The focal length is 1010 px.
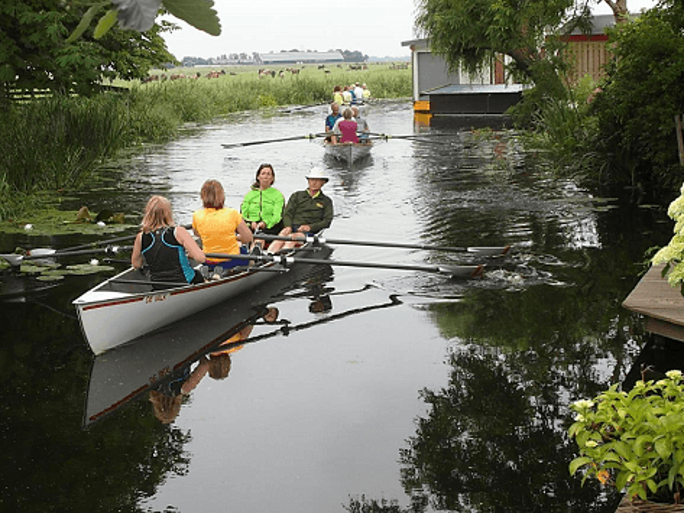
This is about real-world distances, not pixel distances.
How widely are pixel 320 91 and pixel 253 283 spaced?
52.4m

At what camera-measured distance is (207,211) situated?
12.0 metres

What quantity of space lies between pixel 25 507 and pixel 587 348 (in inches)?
224

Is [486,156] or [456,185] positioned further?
[486,156]

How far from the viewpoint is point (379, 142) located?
112 ft

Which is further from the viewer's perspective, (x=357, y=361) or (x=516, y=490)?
(x=357, y=361)

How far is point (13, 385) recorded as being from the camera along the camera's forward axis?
30.2ft

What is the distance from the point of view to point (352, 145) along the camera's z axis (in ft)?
89.5

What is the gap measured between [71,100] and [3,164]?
961 centimetres

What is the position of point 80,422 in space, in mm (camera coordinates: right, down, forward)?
(-2135, 1357, 8236)

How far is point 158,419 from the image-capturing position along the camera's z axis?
8.27 meters

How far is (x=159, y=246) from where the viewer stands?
10.7 meters

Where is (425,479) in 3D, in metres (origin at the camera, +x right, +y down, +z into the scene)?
(0.57, 1.51, 6.91)

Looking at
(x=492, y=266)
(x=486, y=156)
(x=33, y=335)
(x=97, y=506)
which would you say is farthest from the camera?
(x=486, y=156)

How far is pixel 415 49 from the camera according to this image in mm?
53100

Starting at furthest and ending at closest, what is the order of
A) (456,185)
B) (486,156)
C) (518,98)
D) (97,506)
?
(518,98), (486,156), (456,185), (97,506)

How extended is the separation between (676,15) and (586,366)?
12.7 metres

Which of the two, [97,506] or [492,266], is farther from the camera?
[492,266]

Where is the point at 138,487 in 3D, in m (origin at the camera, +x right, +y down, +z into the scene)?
(-1.38, 1.56, 6.83)

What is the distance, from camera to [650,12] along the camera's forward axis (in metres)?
20.5

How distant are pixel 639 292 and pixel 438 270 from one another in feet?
11.9

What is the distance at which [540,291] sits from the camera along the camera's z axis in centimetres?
1255

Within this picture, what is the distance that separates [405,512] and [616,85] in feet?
53.4
